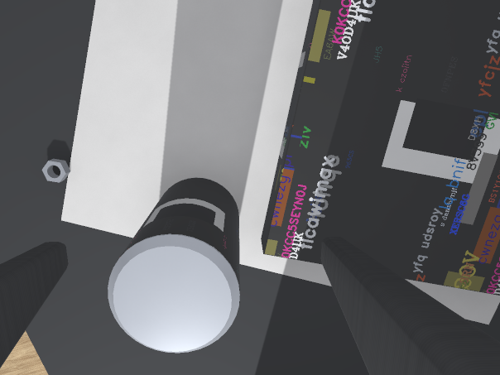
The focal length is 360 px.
Must the jaws be moved left so they line up with the box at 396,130? True or false? False
Move the end effector until it points at point 58,334 — how far in each direction, sideways and vertical (cm)? Left 14.1 cm, down 16.5 cm
Give the two-axis move, ignoring depth, that centers the gripper on the can. Give it in cm. Left 1.2 cm, down 3.5 cm
whats the distance to point 358,93 from the gripper fingers
Give it in cm. 17.9 cm
Should the arm shift up or down, in the image from its camera, to be aimed at the box? Up
